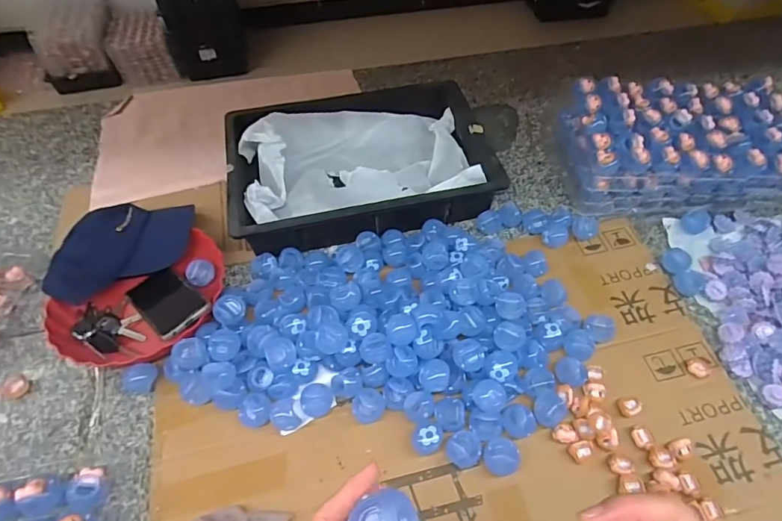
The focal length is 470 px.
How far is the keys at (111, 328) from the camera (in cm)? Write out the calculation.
Endpoints: (74, 325), (145, 340)
Actual span ~ 10.8 cm
Span in the image = sqrt((145 - 74)**2 + (340 - 325)**2) = 73 px
Distance from the camera = focal length * actual span / span in the image = 470 * 10.8 / 73 = 69.5 cm
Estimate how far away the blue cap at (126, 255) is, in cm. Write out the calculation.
Endpoints: (44, 277), (195, 212)
Actual span ~ 26.3 cm
Span in the image = sqrt((195 - 44)**2 + (277 - 212)**2) = 164 px
Distance from the camera = focal length * actual span / span in the image = 470 * 26.3 / 164 = 75.4 cm
